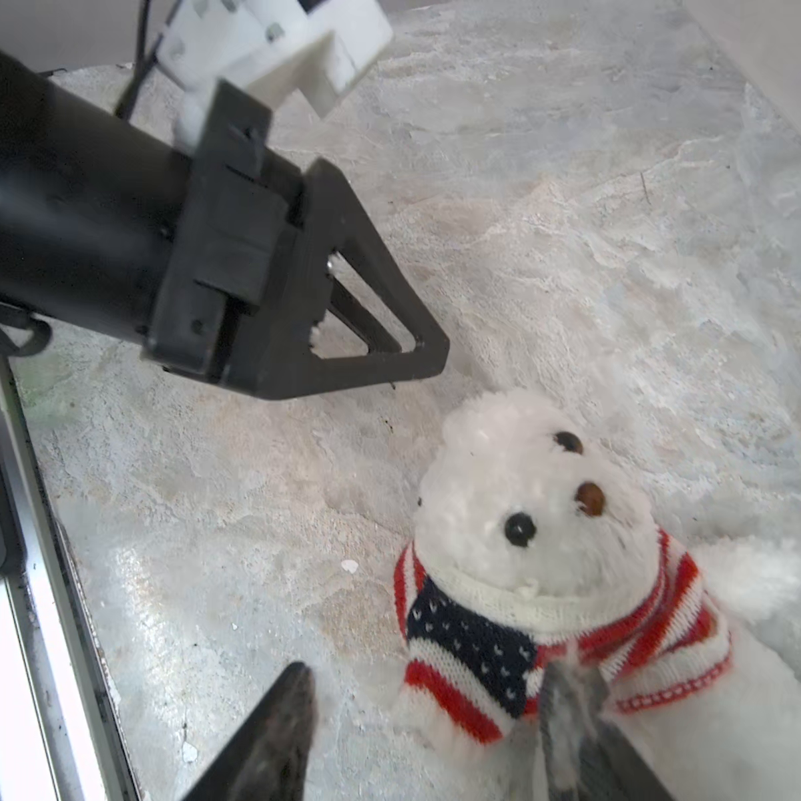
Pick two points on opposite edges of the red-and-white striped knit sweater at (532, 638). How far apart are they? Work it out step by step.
Real size ≈ 13.7 cm
Edge pixels: (407, 645), (728, 629)
Apparent size = sqrt((728 - 407)^2 + (645 - 629)^2) = 321 px
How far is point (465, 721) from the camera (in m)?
0.170
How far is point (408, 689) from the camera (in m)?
0.179
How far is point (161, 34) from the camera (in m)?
0.141
